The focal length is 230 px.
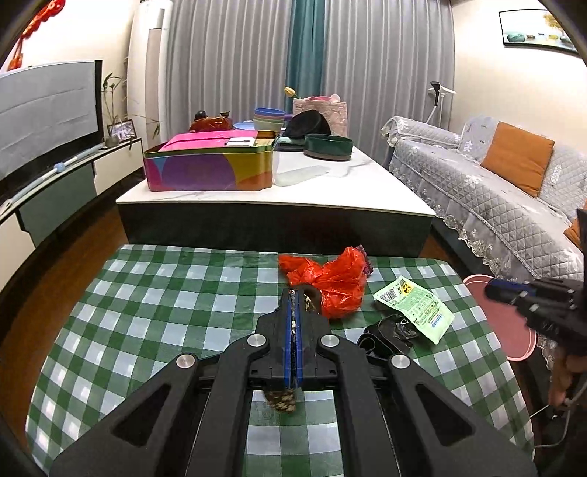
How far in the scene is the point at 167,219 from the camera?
1.148ft

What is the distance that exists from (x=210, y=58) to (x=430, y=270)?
2311mm

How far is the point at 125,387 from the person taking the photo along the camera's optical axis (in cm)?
16.1

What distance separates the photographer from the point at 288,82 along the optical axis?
5.458 ft

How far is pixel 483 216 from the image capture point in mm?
669

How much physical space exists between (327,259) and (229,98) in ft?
6.637

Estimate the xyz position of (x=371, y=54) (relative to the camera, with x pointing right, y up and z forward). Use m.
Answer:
(0.731, 1.729, 1.511)

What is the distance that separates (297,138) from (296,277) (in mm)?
545

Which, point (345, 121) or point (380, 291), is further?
point (345, 121)

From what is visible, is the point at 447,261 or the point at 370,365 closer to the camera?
the point at 370,365

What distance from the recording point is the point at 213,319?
268 mm

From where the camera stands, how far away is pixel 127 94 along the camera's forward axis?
3.965 ft

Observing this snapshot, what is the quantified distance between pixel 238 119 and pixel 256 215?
6.302 ft

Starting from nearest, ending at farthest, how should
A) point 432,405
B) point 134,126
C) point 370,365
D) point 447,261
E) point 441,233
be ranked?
point 432,405 → point 370,365 → point 447,261 → point 441,233 → point 134,126

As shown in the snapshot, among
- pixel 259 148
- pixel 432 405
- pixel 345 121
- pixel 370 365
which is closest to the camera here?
pixel 432 405

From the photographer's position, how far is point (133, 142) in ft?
4.096

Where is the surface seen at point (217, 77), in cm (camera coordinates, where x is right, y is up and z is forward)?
(-70.1, 148.9, 162.7)

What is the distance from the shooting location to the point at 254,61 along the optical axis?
61.77 inches

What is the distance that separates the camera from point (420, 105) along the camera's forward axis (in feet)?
5.748

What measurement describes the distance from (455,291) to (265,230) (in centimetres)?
35.1

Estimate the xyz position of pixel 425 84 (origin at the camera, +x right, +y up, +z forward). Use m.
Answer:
(1.333, 1.555, 1.612)

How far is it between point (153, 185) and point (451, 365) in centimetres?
55.4
